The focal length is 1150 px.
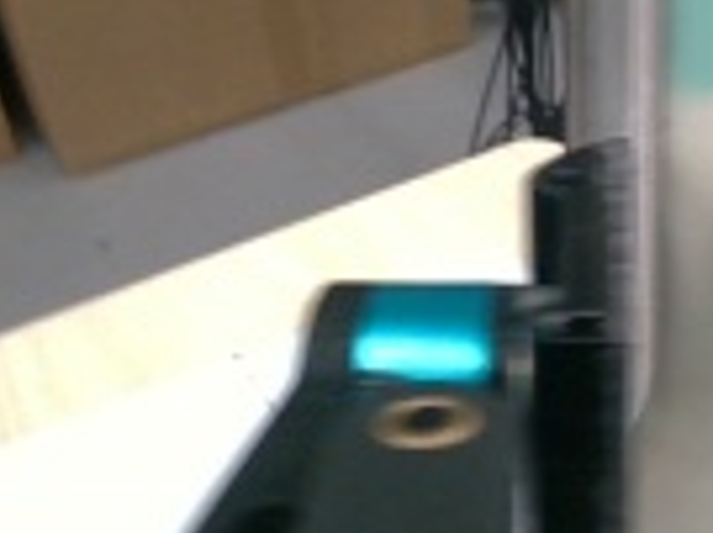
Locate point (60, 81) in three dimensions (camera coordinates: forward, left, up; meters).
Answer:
(1.804, 0.424, 0.276)

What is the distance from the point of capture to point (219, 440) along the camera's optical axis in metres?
0.475

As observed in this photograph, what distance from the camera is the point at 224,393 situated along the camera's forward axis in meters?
0.497

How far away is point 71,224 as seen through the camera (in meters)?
1.784

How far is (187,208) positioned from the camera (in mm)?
1784

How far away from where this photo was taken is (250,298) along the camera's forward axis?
1.862ft

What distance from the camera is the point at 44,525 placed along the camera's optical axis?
0.456 meters

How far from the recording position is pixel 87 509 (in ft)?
1.504

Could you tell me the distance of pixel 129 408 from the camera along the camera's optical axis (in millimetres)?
498

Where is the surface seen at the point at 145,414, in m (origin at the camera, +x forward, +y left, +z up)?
(0.495, 0.082, -0.059)

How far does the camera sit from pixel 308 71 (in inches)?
78.33
